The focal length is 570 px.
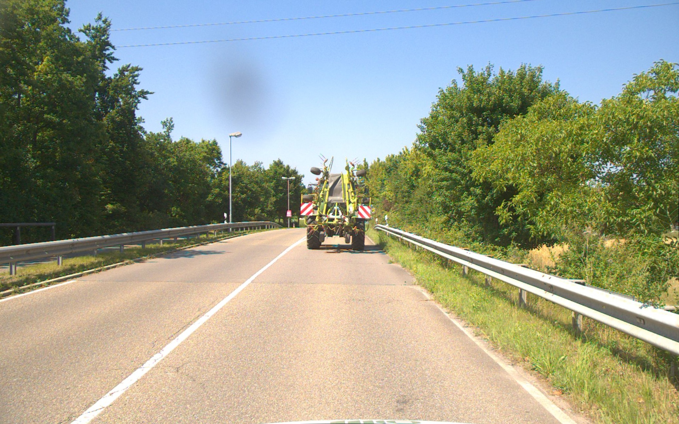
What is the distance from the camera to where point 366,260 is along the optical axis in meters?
18.4

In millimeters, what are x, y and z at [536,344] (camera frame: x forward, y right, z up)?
(5844, 1962, -1328)

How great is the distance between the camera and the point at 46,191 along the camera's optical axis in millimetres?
22850

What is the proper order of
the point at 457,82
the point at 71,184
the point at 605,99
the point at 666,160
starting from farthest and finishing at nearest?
the point at 71,184 > the point at 457,82 > the point at 605,99 > the point at 666,160

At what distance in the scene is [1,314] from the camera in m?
8.09

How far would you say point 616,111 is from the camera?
13.1 m

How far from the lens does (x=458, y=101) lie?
71.8ft

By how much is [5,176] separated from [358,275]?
14.3 meters

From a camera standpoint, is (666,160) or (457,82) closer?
(666,160)

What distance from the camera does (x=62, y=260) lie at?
44.5ft

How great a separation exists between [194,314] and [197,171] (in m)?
36.5

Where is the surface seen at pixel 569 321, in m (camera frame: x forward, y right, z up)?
(7.36, 2.89, -1.38)

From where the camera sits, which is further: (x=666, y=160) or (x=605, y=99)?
(x=605, y=99)

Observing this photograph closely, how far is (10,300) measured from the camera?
9.46 metres

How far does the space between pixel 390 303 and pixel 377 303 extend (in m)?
0.26

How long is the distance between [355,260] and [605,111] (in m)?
8.65

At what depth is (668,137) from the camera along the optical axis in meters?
13.9

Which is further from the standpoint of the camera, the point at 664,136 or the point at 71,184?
the point at 71,184

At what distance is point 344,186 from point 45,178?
11.8m

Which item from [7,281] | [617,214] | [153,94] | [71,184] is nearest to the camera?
[7,281]

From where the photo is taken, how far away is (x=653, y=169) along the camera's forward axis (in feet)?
42.2

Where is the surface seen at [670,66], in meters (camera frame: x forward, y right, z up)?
(14.74, 8.39, 3.50)

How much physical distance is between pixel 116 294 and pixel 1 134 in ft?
33.8
